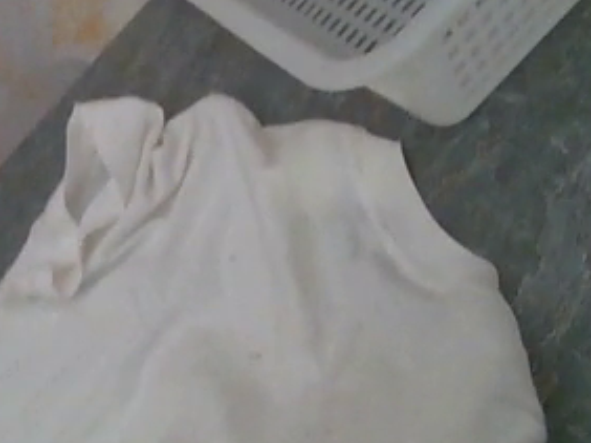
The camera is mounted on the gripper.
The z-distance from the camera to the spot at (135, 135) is 54 cm.
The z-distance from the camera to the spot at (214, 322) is 46 cm.
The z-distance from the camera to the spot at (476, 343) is 36 cm.
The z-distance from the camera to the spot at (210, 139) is 52 cm.
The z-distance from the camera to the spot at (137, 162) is 54 cm.
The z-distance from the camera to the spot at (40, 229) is 56 cm.
